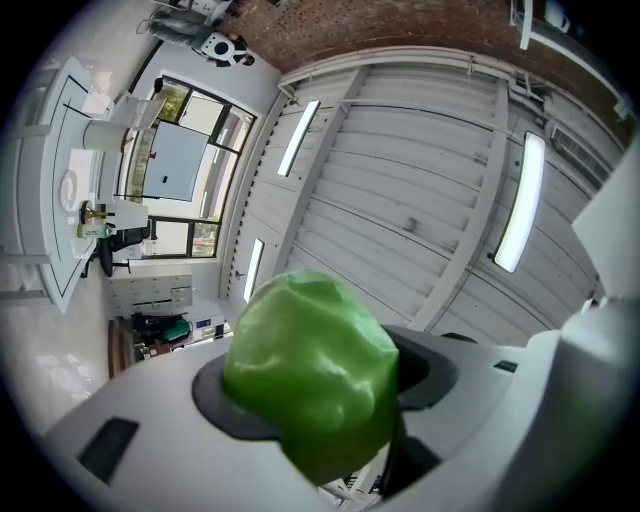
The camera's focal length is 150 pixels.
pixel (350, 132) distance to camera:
66.0in
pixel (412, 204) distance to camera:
53.2in
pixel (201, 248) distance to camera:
124.3in
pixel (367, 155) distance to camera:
62.1in
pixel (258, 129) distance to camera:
101.0in
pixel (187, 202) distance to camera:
98.7in
